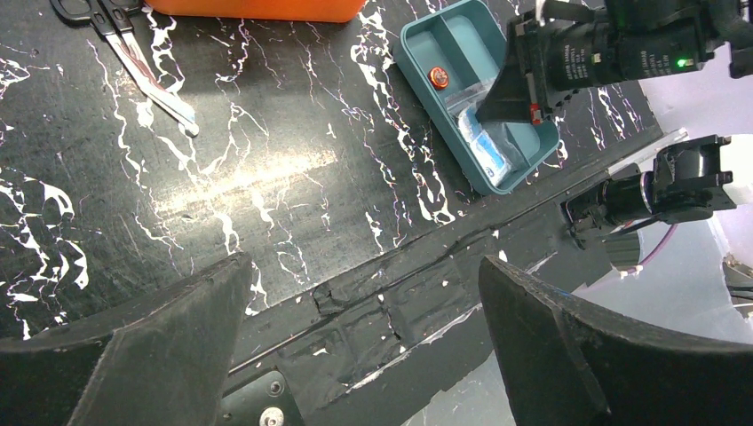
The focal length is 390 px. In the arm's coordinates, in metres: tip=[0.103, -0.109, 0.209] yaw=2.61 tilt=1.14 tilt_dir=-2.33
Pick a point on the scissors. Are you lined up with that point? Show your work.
Scissors: at (168, 101)
Going straight down, the gripper lands at: (260, 282)
Gap right in the image ≈ -0.087 m
Gap up in the image ≈ 0.145 m
Image right, in the arm's axes = (cos(yaw), sin(yaw)) = (cos(2.61), sin(2.61)) = (-0.862, 0.507)
Image up, in the arm's axes = (-sin(yaw), cos(yaw)) = (-0.507, -0.862)
Move = gap right · image right + gap up · image up = -0.087 · (-0.862, 0.507) + 0.145 · (-0.507, -0.862) = (0.001, -0.169) m
New position = tip + move = (0.103, -0.109) + (0.001, -0.169) = (0.104, -0.278) m
Length of the move = √(0.001² + (-0.169)²) = 0.169 m
Lined up (within 0.02 m)? 0.169 ≥ 0.02, so no
